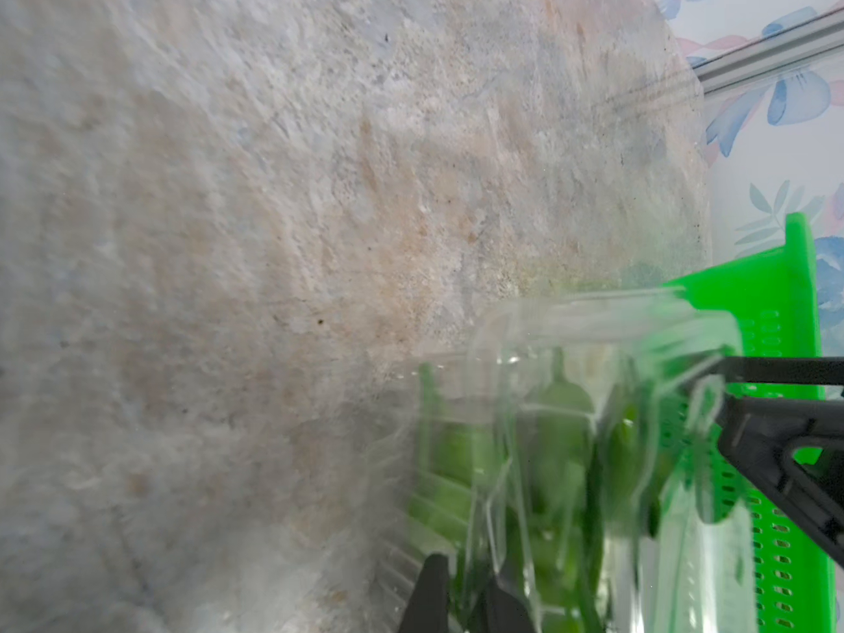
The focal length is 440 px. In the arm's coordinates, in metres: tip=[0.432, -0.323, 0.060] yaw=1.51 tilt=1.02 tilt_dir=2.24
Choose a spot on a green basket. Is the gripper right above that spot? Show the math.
Green basket: at (763, 288)
Spot straight below the gripper: (350, 528)
Gap right in the image ≈ 0.227 m
Gap up in the image ≈ 0.088 m
Image right, in the arm's axes = (cos(yaw), sin(yaw)) = (cos(1.51), sin(1.51)) = (0.061, 0.998)
Image up, in the arm's axes = (-sin(yaw), cos(yaw)) = (-0.998, 0.061)
Move = gap right × image right + gap up × image up = 0.227 × (0.061, 0.998) + 0.088 × (-0.998, 0.061) = (-0.074, 0.232) m
Target = tip + move = (0.432, -0.323) + (-0.074, 0.232) = (0.358, -0.091) m
Length of the move = √((-0.074)² + 0.232²) = 0.244 m
Lined up (within 0.02 m)? 0.244 ≥ 0.02, so no
